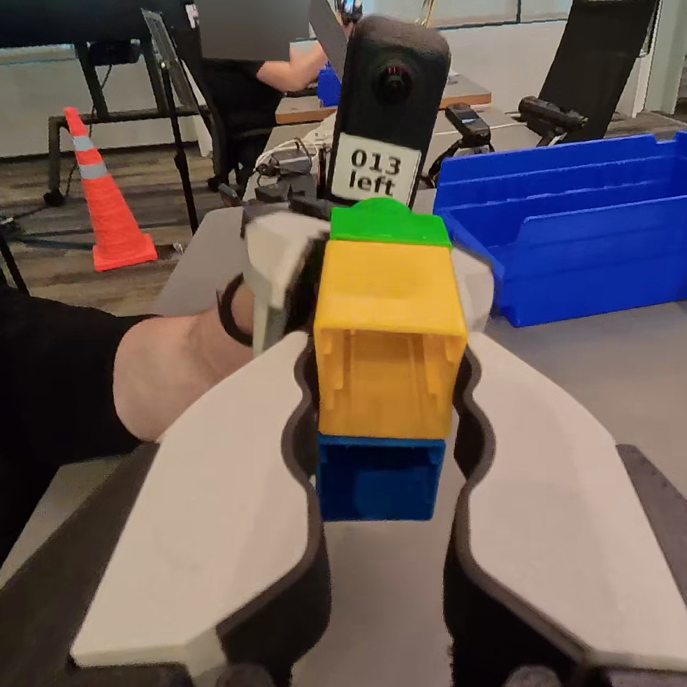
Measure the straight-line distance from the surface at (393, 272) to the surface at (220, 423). approximately 5.5 cm
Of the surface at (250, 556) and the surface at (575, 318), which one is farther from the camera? the surface at (575, 318)
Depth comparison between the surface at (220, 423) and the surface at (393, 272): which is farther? the surface at (393, 272)
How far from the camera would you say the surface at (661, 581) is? approximately 6.7 cm
